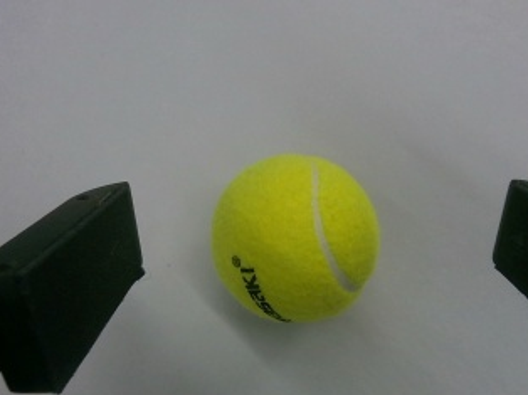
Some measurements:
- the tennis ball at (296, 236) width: 61 millimetres
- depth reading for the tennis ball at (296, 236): 119 millimetres
